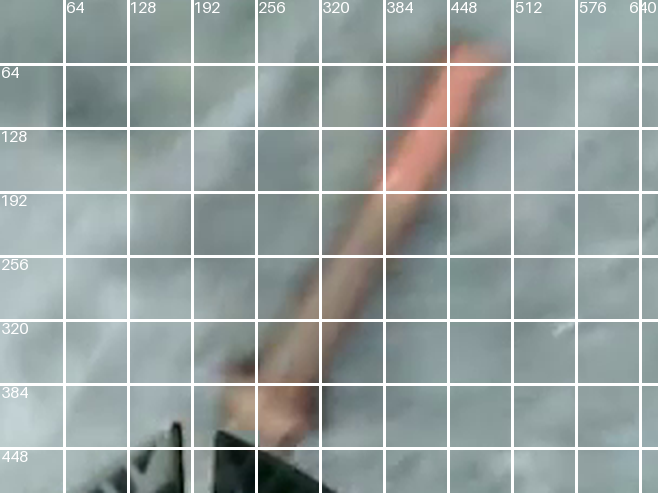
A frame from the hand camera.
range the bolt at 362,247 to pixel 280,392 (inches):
1.1
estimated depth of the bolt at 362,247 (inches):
6.2
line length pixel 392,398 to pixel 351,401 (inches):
0.3
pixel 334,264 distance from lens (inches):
6.3
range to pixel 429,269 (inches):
6.3
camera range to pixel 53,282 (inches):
6.3
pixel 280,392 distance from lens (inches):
6.4
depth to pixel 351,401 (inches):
6.5
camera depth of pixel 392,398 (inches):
6.5
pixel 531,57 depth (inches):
6.1
